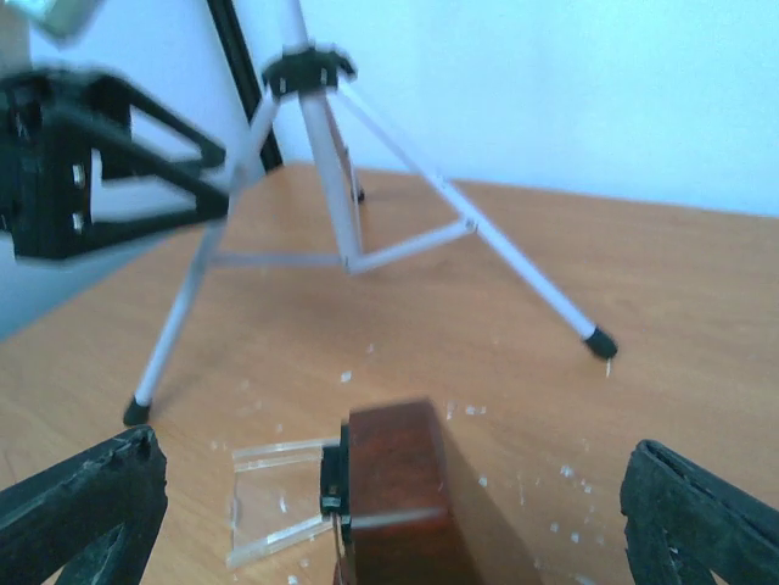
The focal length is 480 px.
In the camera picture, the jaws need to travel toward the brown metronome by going down.
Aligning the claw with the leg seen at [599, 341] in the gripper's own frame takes 16.2 cm right and 13.8 cm down.
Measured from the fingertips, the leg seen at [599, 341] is 32.6 cm away.
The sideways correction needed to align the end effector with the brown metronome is 0.3 cm right.
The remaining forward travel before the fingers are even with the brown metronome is 0.7 cm.
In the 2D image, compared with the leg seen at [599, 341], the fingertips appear lower.
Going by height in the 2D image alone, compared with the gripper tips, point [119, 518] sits lower.
